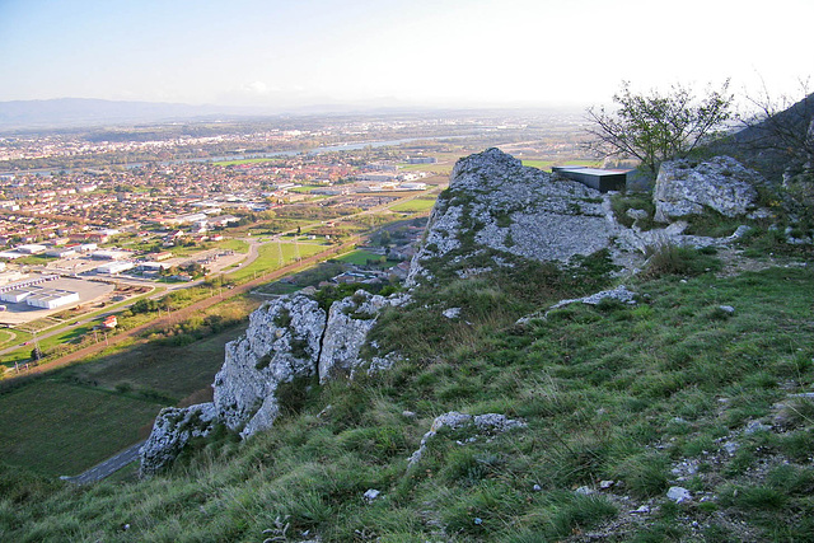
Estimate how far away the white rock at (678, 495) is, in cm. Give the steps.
Opposite edges: (666, 493), (691, 496)
Actual size: about 19.3 cm
Size in pixels = sqrt((691 - 666)^2 + (496 - 493)^2) = 25 px
Focal length: about 470 px
Depth = focal length * actual size / size in pixels = 470 * 19.3 / 25 = 362.8 cm
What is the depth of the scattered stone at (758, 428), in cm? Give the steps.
Opposite edges: (743, 431), (772, 425)
Actual size: about 26.3 cm
Size in pixels = sqrt((772 - 743)^2 + (431 - 425)^2) = 30 px
Depth = focal length * actual size / size in pixels = 470 * 26.3 / 30 = 412.0 cm
